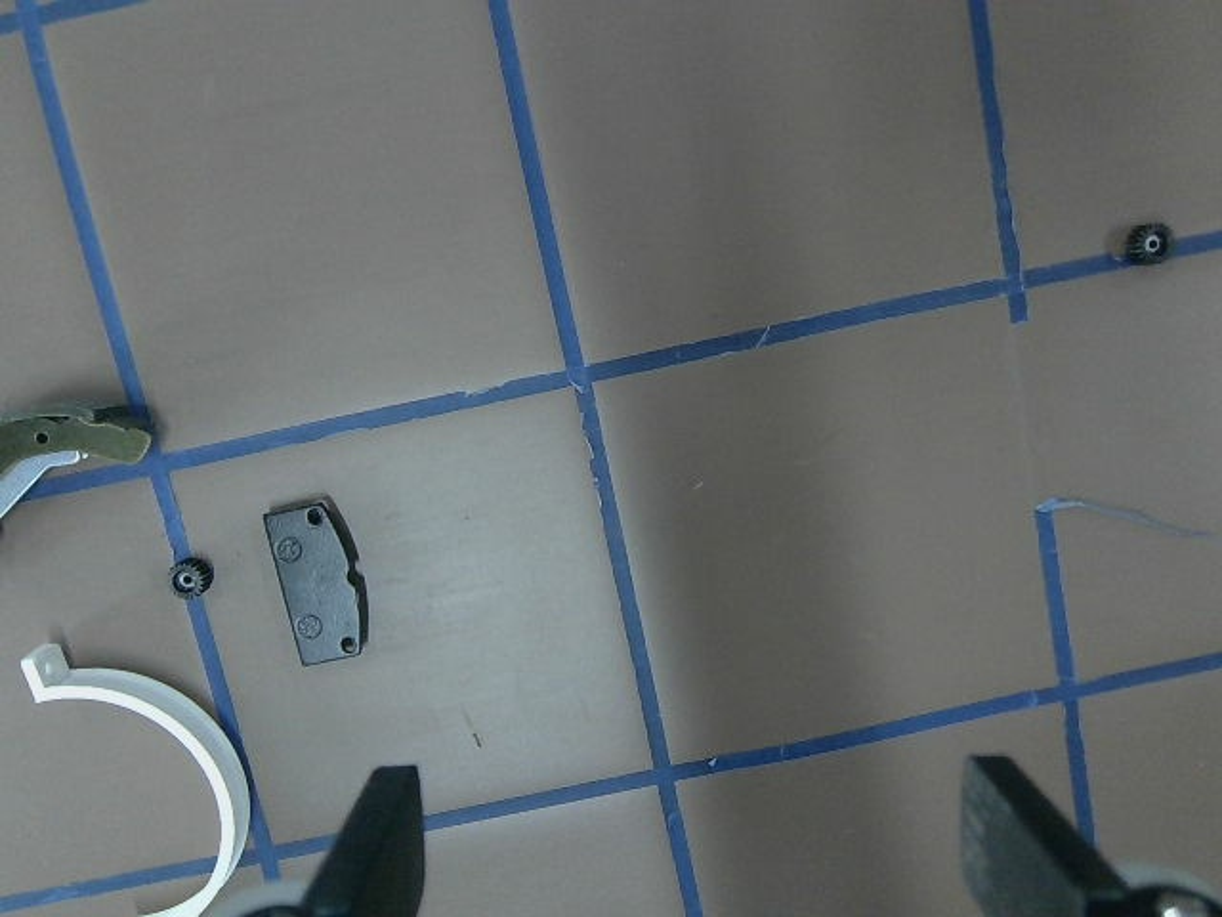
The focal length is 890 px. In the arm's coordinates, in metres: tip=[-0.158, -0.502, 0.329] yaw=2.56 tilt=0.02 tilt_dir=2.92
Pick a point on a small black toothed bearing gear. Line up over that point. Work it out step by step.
Small black toothed bearing gear: at (1148, 247)
Where the gripper would land: (633, 500)
Offset right in the picture: about 0.278 m
Offset up in the picture: about 0.131 m
Picture right, in the arm's axes = (cos(yaw), sin(yaw)) = (cos(2.56), sin(2.56)) = (-0.836, 0.549)
Picture up, in the arm's axes = (-sin(yaw), cos(yaw)) = (-0.549, -0.836)
Move = offset right * picture right + offset up * picture up = 0.278 * (-0.836, 0.549) + 0.131 * (-0.549, -0.836) = (-0.304, 0.043) m
New position = tip + move = (-0.158, -0.502) + (-0.304, 0.043) = (-0.462, -0.459) m
Distance to move = sqrt((-0.304)^2 + 0.043^2) = 0.307 m
Lined up to begin with (within 0.02 m)? 0.307 >= 0.02, so no
